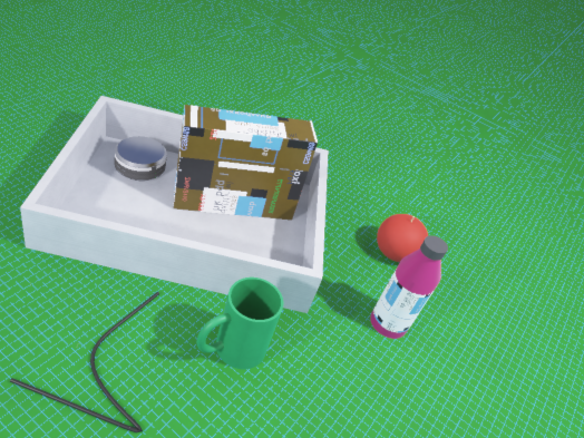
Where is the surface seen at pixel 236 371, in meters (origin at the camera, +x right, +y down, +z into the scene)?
(-0.068, 0.188, 0.652)

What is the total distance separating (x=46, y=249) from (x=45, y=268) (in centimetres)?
2.9

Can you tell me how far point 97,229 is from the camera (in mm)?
671

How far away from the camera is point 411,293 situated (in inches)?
27.15

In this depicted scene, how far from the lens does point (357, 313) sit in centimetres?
76.9

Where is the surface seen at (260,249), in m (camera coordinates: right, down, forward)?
(-0.049, 0.046, 0.811)

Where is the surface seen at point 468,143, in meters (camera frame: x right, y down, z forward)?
(0.393, -0.170, 1.219)

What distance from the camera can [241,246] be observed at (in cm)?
80.5

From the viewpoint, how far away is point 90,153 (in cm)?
85.7

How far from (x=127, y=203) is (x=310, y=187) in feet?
1.038

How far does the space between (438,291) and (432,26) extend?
1.179m

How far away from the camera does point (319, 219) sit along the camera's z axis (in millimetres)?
784

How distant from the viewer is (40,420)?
0.548 m

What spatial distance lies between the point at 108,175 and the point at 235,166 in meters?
0.225

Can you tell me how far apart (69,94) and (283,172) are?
48.8cm

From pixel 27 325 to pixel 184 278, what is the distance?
0.204 metres

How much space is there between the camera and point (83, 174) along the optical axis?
0.835 m

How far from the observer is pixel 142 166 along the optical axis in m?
0.835
